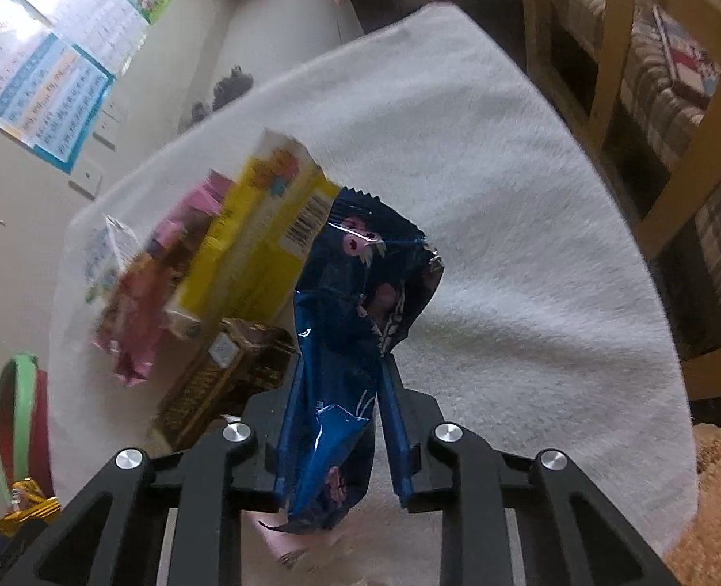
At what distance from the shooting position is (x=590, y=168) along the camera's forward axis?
163 mm

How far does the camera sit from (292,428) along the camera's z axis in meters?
0.09

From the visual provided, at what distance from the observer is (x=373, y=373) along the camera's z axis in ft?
0.37

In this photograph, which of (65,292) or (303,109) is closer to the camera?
(303,109)

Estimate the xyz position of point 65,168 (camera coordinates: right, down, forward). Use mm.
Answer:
(-709, -297, 593)

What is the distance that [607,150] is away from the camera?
36.9 cm

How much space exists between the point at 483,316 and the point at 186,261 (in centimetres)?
16.9

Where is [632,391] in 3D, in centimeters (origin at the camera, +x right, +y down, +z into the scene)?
(13.0, 4.8, 12.7)

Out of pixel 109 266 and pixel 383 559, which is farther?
pixel 109 266

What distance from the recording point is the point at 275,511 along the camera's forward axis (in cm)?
6.6

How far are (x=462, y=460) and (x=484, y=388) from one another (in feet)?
0.30

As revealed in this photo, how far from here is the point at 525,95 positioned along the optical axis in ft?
0.62

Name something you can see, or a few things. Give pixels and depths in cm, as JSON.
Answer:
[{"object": "blue wrapper", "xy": [357, 306], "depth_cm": 11.2}]

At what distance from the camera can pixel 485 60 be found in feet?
0.68

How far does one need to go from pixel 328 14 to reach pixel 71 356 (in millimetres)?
1438

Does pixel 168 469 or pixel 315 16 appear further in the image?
pixel 315 16

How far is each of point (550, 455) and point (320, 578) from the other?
15.7 cm

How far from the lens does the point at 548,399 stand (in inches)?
5.57
